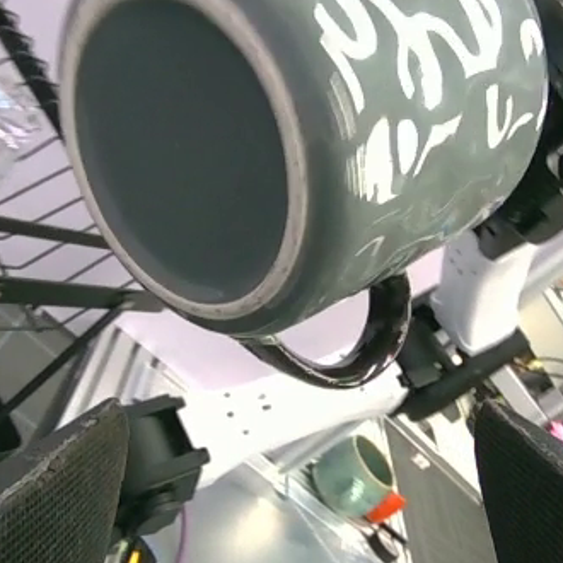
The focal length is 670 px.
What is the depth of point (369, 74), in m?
0.122
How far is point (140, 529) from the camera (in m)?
0.500
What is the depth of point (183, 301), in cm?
15.6
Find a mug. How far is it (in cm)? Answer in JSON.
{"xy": [302, 101], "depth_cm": 11.6}
